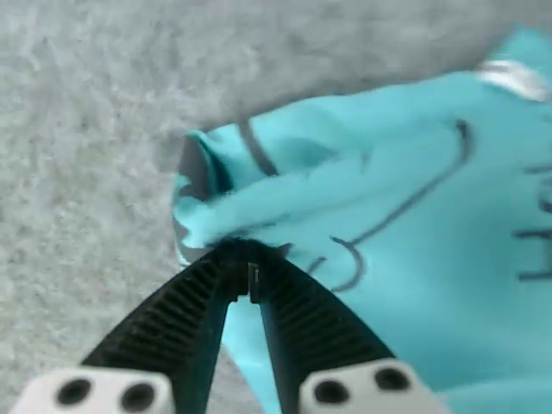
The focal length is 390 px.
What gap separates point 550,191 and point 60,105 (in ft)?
0.52

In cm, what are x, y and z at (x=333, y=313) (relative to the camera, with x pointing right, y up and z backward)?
(1.6, -2.8, -9.8)

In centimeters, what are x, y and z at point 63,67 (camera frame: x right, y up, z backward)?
(-6.5, 4.2, -12.3)

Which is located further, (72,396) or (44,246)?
(44,246)

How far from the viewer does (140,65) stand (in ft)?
0.40

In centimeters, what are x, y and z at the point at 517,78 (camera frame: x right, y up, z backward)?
(7.0, 3.6, -11.3)

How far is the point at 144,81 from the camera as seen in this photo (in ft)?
0.41

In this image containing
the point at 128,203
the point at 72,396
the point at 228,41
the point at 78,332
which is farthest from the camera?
the point at 78,332

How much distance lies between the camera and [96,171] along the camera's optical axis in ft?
0.45

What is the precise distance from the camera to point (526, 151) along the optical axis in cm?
12.0

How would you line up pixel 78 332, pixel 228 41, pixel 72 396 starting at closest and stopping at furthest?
pixel 72 396 → pixel 228 41 → pixel 78 332

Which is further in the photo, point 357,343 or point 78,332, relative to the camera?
point 78,332

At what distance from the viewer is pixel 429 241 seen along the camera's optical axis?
0.14 meters

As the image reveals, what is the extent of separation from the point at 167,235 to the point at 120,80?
5.6 centimetres

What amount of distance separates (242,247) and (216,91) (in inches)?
2.00

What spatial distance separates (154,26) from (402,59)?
2.93 inches

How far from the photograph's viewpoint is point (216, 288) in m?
0.11

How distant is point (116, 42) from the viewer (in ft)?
0.39

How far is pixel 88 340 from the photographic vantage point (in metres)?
0.17

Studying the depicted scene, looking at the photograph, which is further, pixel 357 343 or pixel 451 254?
pixel 451 254

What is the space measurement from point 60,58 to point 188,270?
0.08m

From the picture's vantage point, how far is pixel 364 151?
0.406ft

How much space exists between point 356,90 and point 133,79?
70 mm
